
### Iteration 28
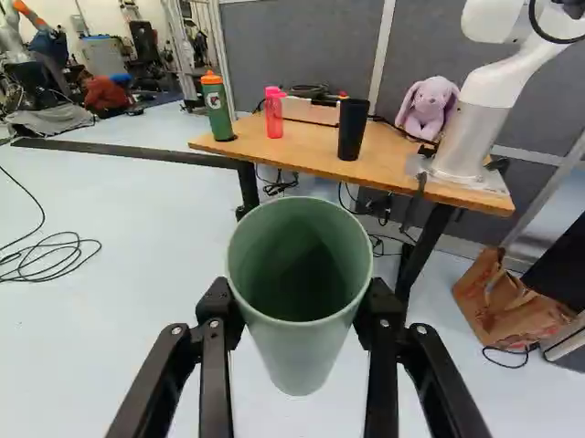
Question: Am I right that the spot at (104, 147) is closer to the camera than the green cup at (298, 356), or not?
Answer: no


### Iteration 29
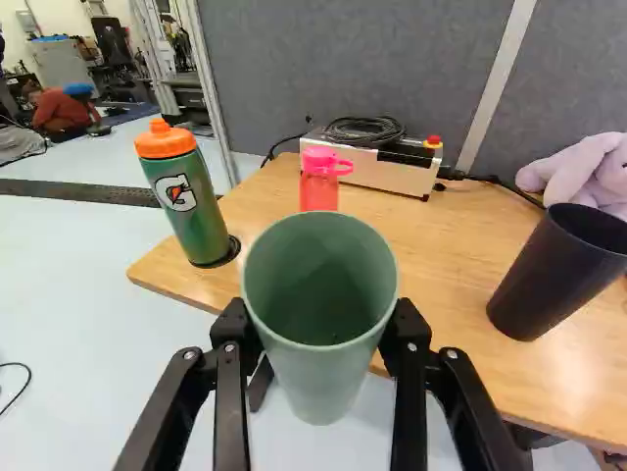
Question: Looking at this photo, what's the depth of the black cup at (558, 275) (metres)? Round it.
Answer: 0.2


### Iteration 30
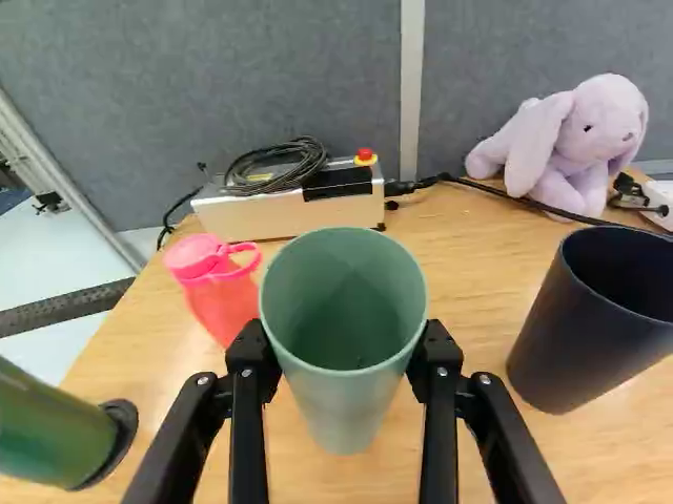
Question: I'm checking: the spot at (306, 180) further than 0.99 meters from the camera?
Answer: no

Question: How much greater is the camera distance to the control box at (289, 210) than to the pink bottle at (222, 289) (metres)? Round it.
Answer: 0.2

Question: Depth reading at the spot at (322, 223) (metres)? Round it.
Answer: 0.5

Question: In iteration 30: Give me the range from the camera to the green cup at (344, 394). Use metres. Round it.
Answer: 0.1

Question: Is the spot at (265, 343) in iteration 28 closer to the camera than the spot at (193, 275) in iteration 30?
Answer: yes

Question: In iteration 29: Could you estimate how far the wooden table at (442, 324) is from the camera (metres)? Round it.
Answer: 0.3

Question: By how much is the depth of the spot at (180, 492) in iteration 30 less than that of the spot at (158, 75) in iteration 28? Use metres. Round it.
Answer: 5.1

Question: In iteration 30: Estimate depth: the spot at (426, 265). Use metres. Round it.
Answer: 0.4

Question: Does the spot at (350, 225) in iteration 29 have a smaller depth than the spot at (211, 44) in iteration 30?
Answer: yes

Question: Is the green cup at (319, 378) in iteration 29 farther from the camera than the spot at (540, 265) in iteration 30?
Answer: no

